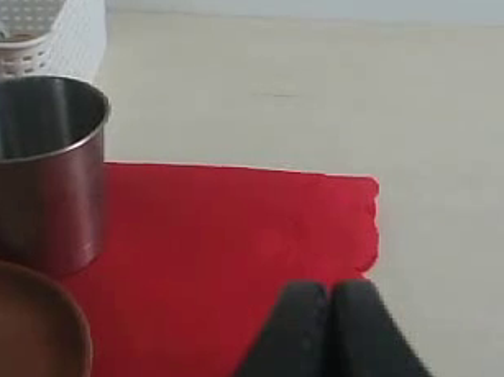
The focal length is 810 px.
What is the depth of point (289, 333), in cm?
9.8
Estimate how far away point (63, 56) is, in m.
0.486
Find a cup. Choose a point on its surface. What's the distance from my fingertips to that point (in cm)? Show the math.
Where the fingertips would meet: at (335, 342), depth ≈ 12.0 cm
Cup: at (22, 138), depth ≈ 41.6 cm
Ahead = object depth − fingertip depth = 41.6 − 12.0 = 29.6 cm
Right of the fingertips ≈ -15.6 cm
Down from the fingertips ≈ -2.2 cm
Distance = √(ahead² + right² + down²) = √(29.6² + (-15.6)² + (-2.2)²) = 33.5 cm
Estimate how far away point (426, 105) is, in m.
0.574
